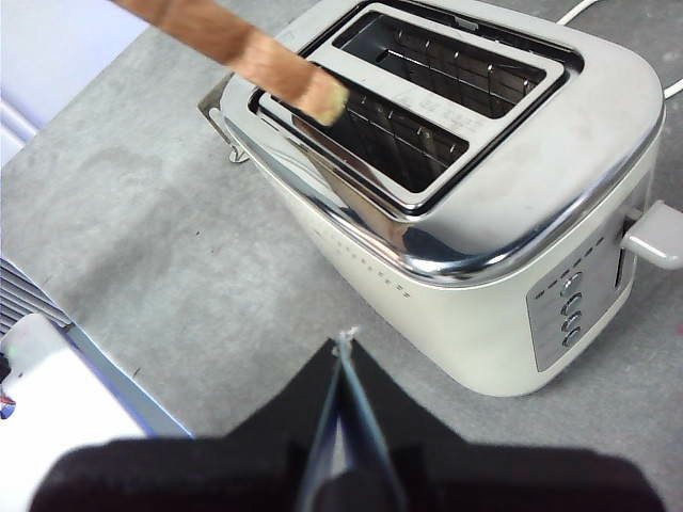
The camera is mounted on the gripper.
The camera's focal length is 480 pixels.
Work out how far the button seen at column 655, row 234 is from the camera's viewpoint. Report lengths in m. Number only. 0.22
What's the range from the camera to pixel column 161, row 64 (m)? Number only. 0.79
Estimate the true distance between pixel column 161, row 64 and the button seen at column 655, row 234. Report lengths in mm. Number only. 783
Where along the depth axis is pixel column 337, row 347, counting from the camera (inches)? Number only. 5
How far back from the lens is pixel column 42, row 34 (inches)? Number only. 47
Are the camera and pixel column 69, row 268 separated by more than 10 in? yes
